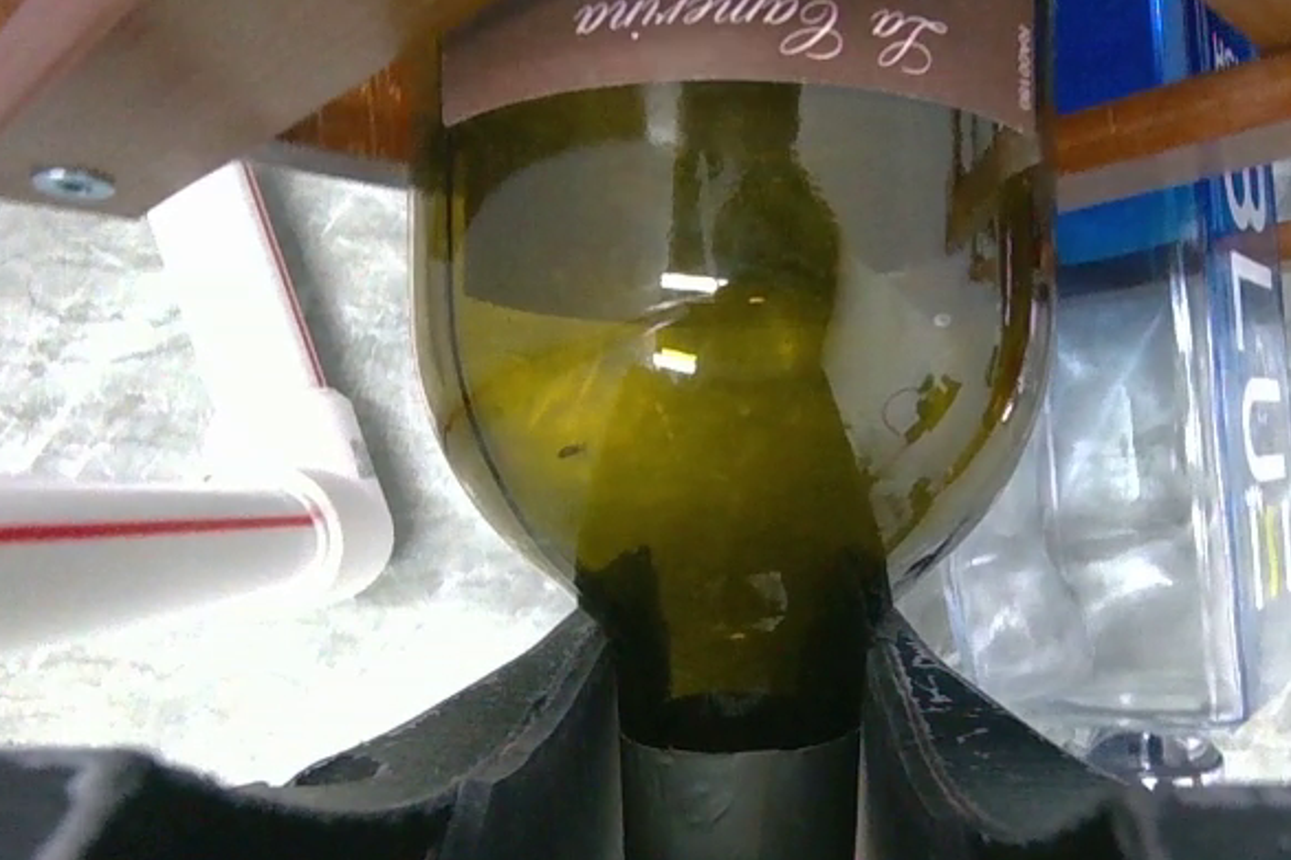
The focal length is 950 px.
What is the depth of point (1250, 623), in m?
0.17
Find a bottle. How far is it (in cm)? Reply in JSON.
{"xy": [733, 254], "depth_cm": 9.4}
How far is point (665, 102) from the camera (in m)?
0.09
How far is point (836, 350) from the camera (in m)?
0.10
